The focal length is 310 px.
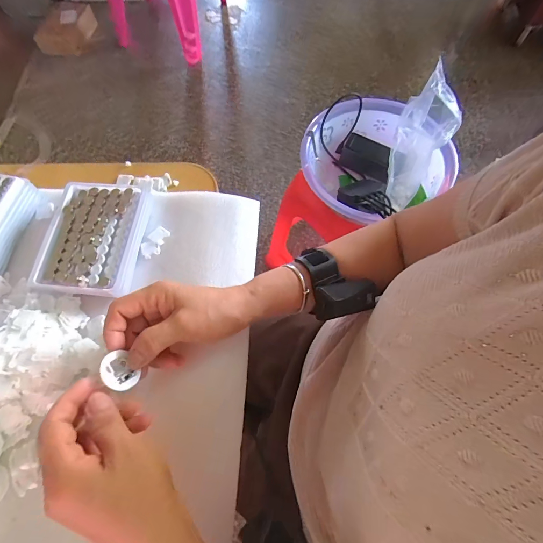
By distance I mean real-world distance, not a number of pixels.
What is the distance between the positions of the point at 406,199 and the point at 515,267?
0.499 meters

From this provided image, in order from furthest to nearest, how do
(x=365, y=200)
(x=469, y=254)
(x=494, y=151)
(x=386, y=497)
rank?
(x=494, y=151) > (x=365, y=200) > (x=469, y=254) > (x=386, y=497)

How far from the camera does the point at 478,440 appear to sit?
0.179 m

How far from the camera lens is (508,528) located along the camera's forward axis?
149 mm

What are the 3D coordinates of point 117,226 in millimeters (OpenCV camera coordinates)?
(-172, -50, 348)

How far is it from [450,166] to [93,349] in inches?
25.32

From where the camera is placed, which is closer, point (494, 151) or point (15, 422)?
point (15, 422)

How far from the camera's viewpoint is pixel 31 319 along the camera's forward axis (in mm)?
309

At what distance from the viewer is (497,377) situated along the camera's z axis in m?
0.188

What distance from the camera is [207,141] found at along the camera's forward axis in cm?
141.3

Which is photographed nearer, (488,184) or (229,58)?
(488,184)

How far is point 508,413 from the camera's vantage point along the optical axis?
0.580ft

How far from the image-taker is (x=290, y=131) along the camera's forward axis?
1.432 metres

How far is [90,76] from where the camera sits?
5.277 ft

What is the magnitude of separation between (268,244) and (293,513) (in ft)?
2.969

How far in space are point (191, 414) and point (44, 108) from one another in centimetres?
195.9

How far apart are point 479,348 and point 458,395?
3.3 centimetres

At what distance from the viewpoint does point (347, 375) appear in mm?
325

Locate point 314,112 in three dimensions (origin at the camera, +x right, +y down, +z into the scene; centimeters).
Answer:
(20.3, -75.5, 148.3)

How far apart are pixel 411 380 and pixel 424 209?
199 mm

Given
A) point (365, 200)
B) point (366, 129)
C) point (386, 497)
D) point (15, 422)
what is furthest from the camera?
point (366, 129)

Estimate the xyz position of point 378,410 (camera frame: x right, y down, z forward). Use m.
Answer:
(0.080, 0.104, 0.234)

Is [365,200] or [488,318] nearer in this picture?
[488,318]
